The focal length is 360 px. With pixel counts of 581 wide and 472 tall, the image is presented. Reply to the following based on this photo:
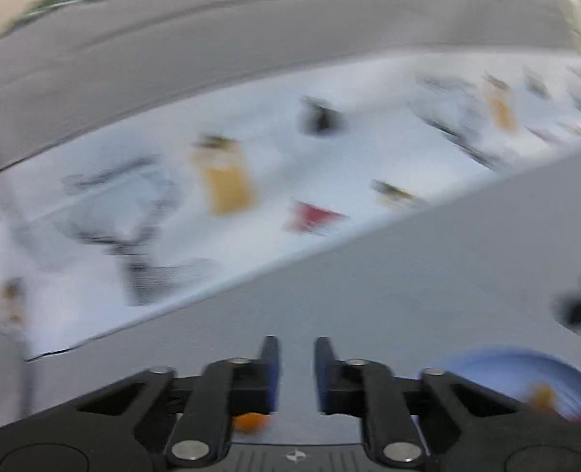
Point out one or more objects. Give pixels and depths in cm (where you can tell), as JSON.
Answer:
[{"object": "plate", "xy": [504, 363], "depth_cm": 24.6}, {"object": "orange", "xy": [248, 421]}]

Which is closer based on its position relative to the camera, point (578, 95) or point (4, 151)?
point (4, 151)

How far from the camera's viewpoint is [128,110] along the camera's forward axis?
45.8 cm

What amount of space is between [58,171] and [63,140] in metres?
0.04

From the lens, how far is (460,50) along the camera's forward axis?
60.8cm

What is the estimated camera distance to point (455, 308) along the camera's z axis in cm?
33.1

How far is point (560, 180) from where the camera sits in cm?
50.3

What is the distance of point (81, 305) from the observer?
432 mm

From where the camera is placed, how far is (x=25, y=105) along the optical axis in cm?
39.2

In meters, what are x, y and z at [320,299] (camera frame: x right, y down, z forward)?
(0.032, 0.068, 0.383)

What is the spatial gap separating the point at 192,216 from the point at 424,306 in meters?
0.33

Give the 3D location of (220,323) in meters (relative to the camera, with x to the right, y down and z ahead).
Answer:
(-0.076, 0.093, 0.376)

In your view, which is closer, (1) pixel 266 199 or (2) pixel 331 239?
(2) pixel 331 239

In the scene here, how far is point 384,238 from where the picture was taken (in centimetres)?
45.6

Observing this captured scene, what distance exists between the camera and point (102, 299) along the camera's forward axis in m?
0.44

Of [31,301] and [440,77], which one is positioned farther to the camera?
[440,77]

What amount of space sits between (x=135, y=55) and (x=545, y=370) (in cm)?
61.1

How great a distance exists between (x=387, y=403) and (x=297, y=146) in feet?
1.61
